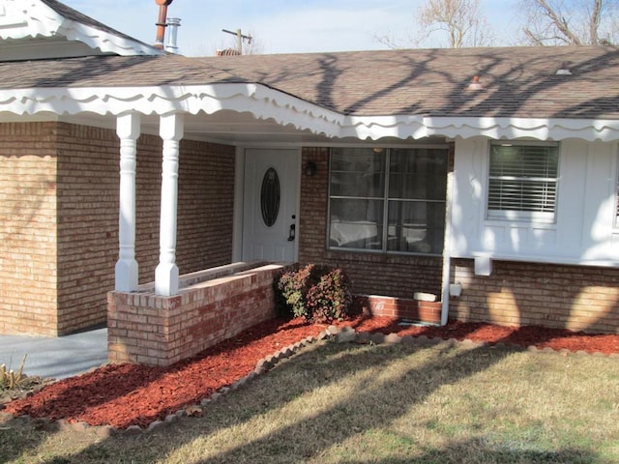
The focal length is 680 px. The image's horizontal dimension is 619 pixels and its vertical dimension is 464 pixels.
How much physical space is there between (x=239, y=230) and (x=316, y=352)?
5347mm

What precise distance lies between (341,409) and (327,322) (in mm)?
3370

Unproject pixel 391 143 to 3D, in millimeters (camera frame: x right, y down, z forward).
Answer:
(1354, -1466, 11227)

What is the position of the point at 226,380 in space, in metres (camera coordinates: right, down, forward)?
(-0.79, 1.43, 6.51)

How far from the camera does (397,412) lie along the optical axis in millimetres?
5836

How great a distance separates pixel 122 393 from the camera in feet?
19.8

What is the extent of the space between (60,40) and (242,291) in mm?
4172

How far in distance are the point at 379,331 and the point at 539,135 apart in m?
3.19

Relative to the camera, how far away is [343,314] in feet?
30.7

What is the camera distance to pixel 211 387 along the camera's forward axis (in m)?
6.28

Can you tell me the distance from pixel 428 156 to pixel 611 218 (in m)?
3.36

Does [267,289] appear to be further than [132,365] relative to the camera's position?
Yes

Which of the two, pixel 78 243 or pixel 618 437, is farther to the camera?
pixel 78 243

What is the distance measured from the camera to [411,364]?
7.33 metres

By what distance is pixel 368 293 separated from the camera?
38.1ft

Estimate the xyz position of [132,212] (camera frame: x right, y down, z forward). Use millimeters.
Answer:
(-1819, -203, 6945)

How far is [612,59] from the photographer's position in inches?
462

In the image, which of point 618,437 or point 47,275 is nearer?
point 618,437

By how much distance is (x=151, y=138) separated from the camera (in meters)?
9.73

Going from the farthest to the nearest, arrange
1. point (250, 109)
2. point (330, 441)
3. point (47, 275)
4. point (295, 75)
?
point (295, 75) → point (47, 275) → point (250, 109) → point (330, 441)

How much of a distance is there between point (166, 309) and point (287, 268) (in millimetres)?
3222

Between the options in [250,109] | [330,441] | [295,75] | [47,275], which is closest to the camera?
[330,441]

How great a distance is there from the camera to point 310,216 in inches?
473
